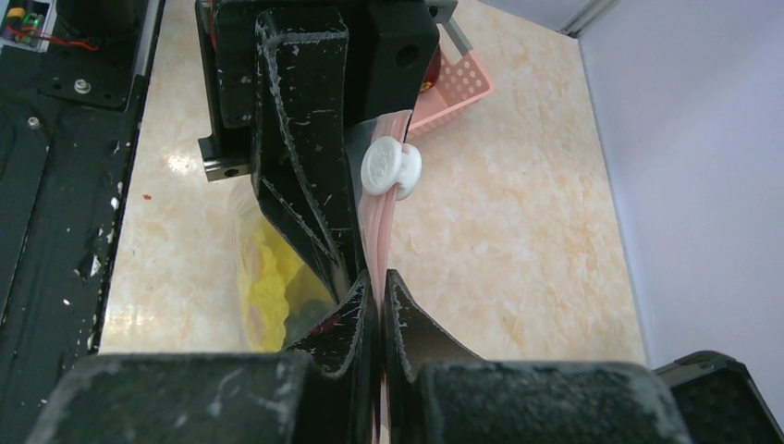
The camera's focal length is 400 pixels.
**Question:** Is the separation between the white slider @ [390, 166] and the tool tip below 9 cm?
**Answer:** Yes.

